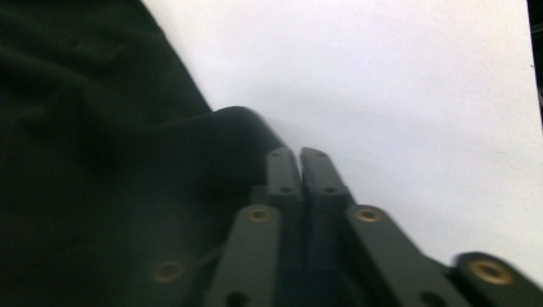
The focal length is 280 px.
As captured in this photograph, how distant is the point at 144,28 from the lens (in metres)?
0.185

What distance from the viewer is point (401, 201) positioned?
0.136 m

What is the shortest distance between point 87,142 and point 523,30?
0.308 meters

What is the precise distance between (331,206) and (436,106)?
0.128 meters

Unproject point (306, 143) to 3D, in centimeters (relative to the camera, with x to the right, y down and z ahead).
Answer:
(1.9, -0.5, 14.8)

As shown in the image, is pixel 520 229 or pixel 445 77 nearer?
pixel 520 229

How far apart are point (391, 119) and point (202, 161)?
108 mm

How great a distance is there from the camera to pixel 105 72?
174mm

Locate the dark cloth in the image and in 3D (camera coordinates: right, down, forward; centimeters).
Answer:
(96, 179), at (-8.5, 1.3, 13.4)

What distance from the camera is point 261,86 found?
165 millimetres

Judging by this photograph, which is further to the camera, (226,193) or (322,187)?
(226,193)

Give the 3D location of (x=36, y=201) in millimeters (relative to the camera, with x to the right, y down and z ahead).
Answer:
(-104, 21, 122)

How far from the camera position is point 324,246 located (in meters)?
0.082

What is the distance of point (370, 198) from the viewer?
135 millimetres

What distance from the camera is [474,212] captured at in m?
0.135

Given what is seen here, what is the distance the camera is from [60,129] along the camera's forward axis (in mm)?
154

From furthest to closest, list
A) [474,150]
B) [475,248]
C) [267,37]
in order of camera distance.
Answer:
[267,37] > [474,150] > [475,248]

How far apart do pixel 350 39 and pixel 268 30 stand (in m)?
0.057
